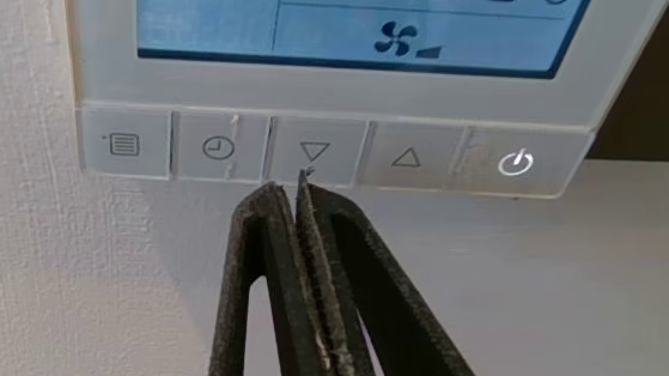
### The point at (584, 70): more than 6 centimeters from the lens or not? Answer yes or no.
yes

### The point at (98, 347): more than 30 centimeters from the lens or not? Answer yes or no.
no

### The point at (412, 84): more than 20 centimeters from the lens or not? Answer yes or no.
no

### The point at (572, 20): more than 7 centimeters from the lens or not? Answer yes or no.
yes

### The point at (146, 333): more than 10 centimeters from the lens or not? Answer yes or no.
yes

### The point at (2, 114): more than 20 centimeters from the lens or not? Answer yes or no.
no

